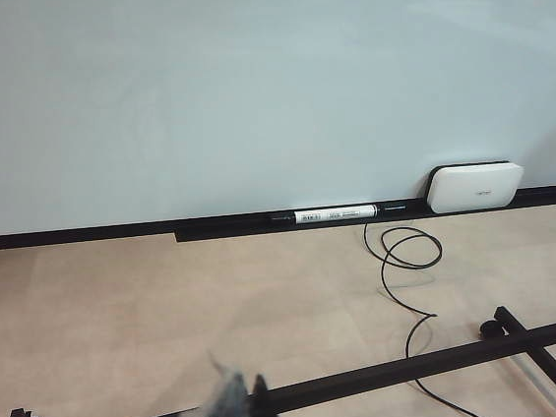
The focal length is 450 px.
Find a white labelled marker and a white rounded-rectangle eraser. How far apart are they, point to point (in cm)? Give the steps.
White labelled marker: at (336, 213), depth ≈ 54.3 cm
White rounded-rectangle eraser: at (474, 186), depth ≈ 56.7 cm
Offset in the image plane ≈ 18.1 cm
Depth offset = 56.7 - 54.3 = 2.4 cm
Total distance = √(offset in the image plane² + depth offset²) = √(18.1² + 2.4²) = 18.3 cm
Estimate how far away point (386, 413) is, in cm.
108.2
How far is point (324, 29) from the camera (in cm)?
43.3
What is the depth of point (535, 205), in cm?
63.2
